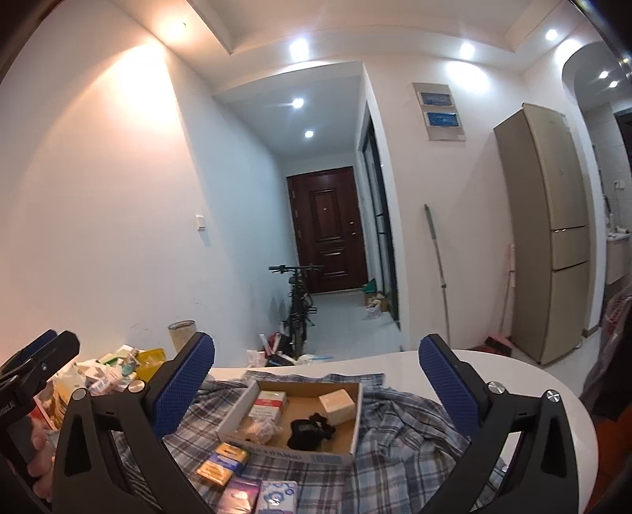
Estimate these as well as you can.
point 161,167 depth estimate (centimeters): 103
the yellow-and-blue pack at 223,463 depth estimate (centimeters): 26
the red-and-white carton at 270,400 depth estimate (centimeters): 44
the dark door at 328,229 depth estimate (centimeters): 426
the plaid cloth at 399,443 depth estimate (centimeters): 29
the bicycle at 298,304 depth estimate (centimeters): 260
